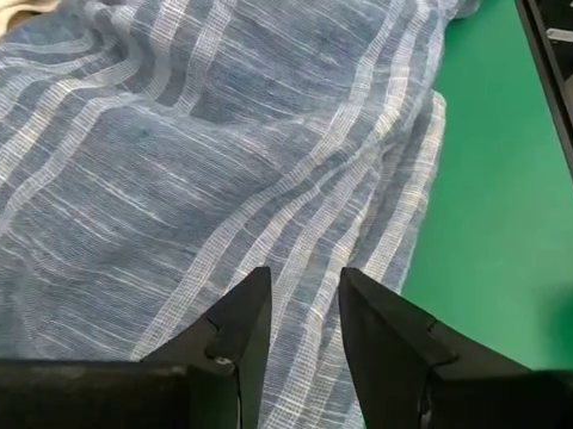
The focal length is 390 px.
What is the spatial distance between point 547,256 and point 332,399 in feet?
0.47

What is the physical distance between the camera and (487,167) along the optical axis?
241 mm

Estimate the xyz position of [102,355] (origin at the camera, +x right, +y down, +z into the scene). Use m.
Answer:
(-0.066, 0.051, 0.133)

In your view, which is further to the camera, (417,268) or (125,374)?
(417,268)

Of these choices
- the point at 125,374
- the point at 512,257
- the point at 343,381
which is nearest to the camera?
the point at 125,374

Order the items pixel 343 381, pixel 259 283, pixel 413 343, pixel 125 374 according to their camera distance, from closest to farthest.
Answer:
pixel 125 374, pixel 413 343, pixel 259 283, pixel 343 381

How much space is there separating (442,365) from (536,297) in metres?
0.18

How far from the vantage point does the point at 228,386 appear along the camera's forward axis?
52 millimetres

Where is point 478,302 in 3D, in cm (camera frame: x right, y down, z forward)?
(9.5, 4.4, 19.8)

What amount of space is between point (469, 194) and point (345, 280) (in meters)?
0.16

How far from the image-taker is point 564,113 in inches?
10.88

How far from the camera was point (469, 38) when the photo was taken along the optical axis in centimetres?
29.7

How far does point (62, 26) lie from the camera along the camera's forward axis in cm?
17.5

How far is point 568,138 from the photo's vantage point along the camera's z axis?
265 mm

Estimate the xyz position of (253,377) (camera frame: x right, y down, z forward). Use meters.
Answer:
(-0.007, 0.032, 0.075)

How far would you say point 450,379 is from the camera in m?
0.05

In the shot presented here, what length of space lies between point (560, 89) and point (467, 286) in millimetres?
183

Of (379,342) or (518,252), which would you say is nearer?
(379,342)

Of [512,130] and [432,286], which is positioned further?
[512,130]

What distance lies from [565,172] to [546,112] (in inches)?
1.93

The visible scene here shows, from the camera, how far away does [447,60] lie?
0.28m

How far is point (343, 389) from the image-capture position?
0.537ft
